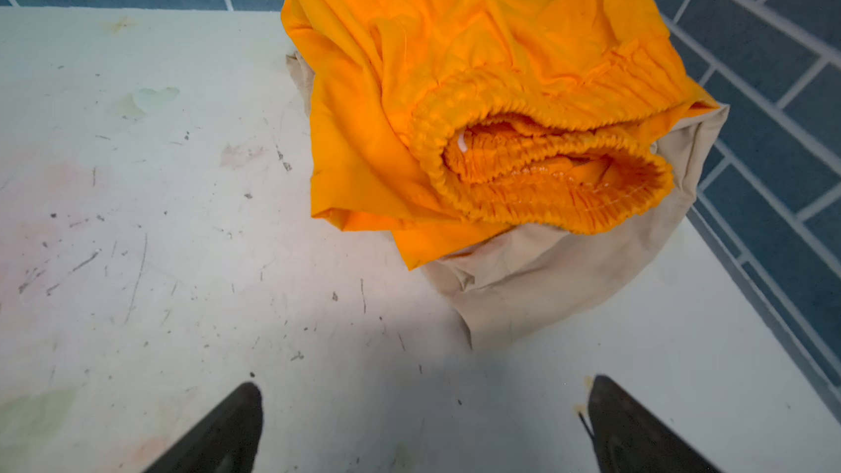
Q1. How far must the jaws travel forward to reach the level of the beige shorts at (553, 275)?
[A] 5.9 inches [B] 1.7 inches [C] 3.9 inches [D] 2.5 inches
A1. [C] 3.9 inches

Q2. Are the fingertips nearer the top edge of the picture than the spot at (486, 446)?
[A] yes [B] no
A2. [A] yes

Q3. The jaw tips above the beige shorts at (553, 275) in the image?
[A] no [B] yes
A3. [A] no

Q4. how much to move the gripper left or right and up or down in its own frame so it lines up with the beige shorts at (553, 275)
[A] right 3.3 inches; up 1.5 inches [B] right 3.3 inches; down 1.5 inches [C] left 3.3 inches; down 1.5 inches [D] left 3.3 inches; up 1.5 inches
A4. [B] right 3.3 inches; down 1.5 inches

